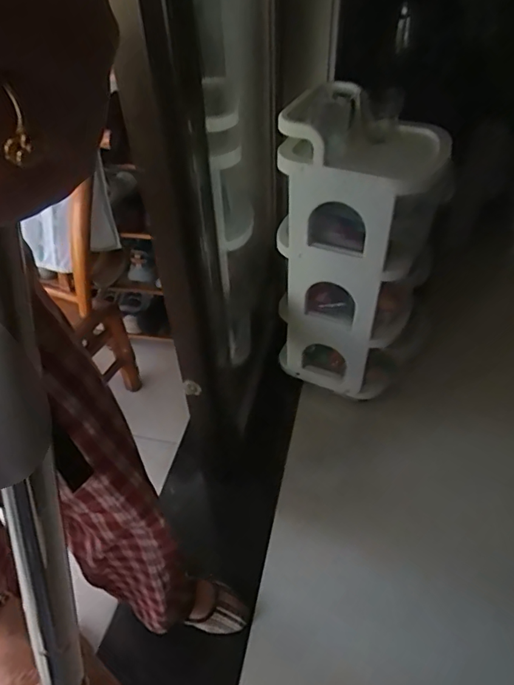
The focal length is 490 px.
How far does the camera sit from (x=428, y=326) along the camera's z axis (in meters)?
1.557

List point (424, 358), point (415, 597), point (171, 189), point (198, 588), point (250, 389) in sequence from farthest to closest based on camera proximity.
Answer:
1. point (424, 358)
2. point (250, 389)
3. point (415, 597)
4. point (198, 588)
5. point (171, 189)

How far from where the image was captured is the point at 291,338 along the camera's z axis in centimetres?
122.8

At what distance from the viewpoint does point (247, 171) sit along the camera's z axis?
1.197 m

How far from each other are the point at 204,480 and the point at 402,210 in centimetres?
86.7

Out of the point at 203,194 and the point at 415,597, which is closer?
the point at 203,194

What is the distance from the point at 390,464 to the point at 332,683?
0.546m

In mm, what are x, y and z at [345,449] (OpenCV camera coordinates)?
(239, 289, 1317)

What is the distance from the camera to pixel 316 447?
1299mm

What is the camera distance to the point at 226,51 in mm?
1038

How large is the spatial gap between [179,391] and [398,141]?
82.4cm

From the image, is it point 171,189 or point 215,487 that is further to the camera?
point 215,487

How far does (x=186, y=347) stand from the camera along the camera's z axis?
31.92 inches

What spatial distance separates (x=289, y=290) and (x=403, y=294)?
31.9cm

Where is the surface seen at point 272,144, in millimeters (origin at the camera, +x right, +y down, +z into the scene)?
(34, -436, 1071)

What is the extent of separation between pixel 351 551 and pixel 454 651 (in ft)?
0.911

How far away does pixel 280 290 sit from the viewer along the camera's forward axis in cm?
130.8

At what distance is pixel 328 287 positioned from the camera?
111.9 cm

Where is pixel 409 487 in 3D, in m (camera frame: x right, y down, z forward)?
(0.399, 0.382, 1.275)

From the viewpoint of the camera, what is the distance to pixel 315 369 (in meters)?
1.322

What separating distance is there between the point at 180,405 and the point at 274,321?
0.349 metres

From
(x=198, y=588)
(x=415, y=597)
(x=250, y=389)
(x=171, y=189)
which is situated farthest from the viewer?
(x=250, y=389)

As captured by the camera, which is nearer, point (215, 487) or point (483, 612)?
point (483, 612)
